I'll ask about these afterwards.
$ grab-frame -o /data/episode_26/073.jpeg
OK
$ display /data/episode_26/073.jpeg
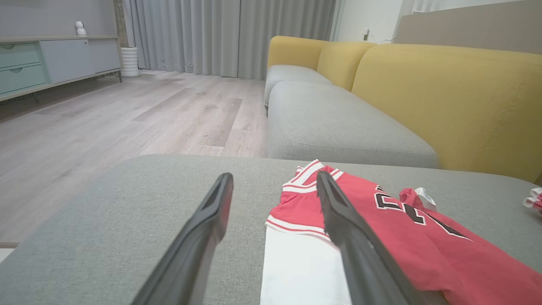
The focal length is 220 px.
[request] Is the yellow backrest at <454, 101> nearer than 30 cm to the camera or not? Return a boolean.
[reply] False
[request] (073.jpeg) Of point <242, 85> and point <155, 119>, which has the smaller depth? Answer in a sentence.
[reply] Comparing point <242, 85> and point <155, 119>, the smaller distance from the camera belongs to point <155, 119>.
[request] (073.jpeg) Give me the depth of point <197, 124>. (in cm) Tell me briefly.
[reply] The distance from the camera to point <197, 124> is 162 cm.
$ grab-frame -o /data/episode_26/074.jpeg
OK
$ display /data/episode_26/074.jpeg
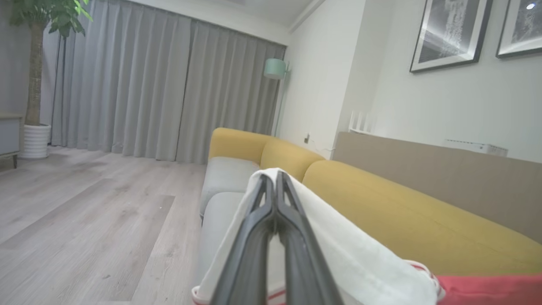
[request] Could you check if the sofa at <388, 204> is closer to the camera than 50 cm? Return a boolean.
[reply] False
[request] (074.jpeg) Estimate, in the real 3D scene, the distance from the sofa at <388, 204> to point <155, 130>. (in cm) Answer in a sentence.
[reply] The straight-line distance between the sofa at <388, 204> and point <155, 130> is 327 cm.
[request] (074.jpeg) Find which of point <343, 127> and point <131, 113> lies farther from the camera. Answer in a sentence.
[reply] Of point <343, 127> and point <131, 113>, the more distant from the viewpoint is point <131, 113>.
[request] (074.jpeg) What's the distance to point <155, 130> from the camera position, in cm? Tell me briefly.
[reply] From the lens, point <155, 130> is about 321 cm away.
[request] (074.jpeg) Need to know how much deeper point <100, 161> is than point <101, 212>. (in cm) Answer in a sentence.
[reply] The additional distance from the camera to point <100, 161>, beyond point <101, 212>, is 112 cm.
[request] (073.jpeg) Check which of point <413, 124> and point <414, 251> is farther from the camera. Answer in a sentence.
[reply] Between point <413, 124> and point <414, 251>, the more distant from the lens is point <413, 124>.
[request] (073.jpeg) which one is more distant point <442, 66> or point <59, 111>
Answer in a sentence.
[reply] Given point <442, 66> and point <59, 111>, the farther one from the lens is point <59, 111>.
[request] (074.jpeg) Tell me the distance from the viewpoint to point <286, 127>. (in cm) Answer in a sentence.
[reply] Relative to the camera, point <286, 127> sits at a depth of 292 cm.
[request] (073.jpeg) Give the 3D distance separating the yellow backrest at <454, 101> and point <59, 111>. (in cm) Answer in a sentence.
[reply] The actual distance between the yellow backrest at <454, 101> and point <59, 111> is close to 243 cm.
